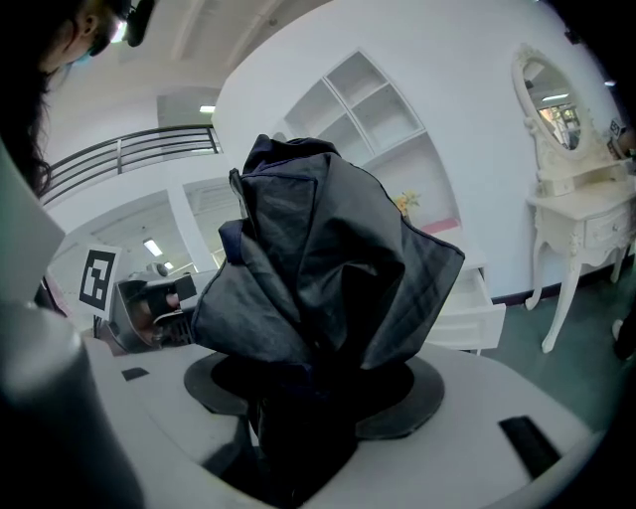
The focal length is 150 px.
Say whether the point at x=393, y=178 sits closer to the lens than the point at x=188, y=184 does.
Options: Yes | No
Yes
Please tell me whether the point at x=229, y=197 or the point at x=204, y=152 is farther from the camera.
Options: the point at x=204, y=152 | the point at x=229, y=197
the point at x=229, y=197
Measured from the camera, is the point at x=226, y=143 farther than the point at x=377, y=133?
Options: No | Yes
Yes
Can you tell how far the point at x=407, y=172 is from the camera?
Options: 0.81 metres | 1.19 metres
0.81 metres
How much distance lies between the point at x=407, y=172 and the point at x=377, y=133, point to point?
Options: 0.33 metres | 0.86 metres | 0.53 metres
0.33 metres
